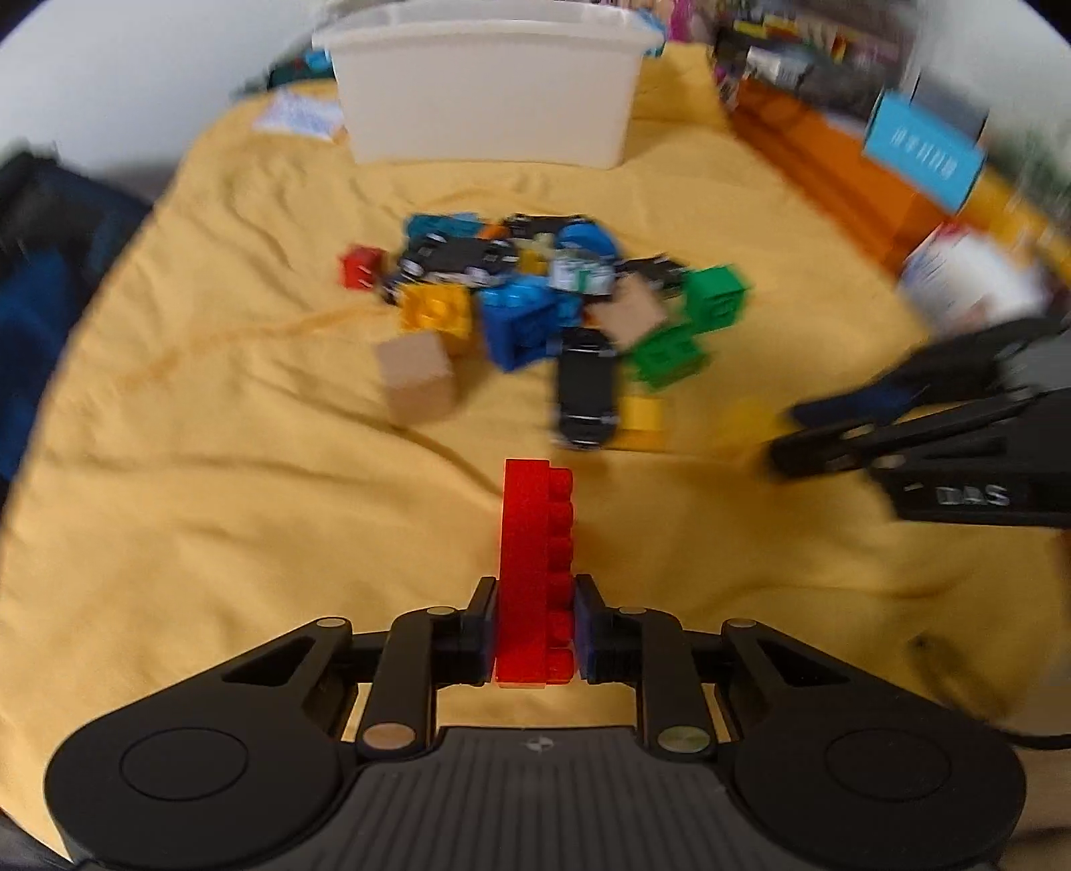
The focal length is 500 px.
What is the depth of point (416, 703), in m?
0.068
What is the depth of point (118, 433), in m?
0.201
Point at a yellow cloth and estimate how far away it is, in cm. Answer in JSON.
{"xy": [217, 485], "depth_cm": 18.7}
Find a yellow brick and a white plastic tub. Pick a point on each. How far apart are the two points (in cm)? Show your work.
Yellow brick: pixel (641, 431), depth ≈ 20.4 cm
White plastic tub: pixel (436, 80), depth ≈ 29.5 cm
Difference in the image plane ≈ 31.6 cm
Depth difference = 29.5 - 20.4 = 9.1 cm
Total distance = √(difference in the image plane² + depth difference²) = √(31.6² + 9.1²) = 32.9 cm
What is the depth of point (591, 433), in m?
0.206
